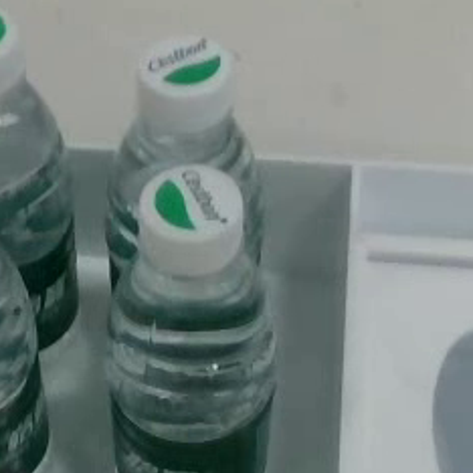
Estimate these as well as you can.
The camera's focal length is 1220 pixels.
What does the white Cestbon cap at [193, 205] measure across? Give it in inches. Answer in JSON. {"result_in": 1.2}
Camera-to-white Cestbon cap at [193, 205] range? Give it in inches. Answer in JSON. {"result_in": 14.3}
